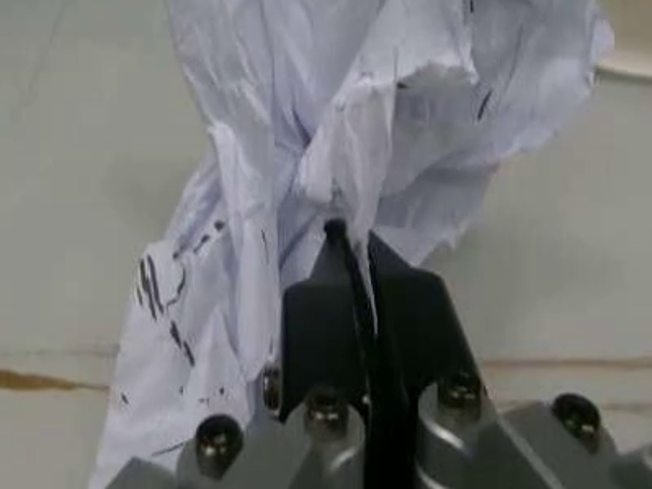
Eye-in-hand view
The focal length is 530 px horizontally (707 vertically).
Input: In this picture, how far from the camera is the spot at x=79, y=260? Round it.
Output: 17 centimeters
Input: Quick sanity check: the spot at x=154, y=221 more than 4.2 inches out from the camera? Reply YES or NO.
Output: YES
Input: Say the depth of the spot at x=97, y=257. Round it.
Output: 17 centimeters
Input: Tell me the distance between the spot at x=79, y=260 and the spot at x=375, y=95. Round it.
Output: 11 centimeters
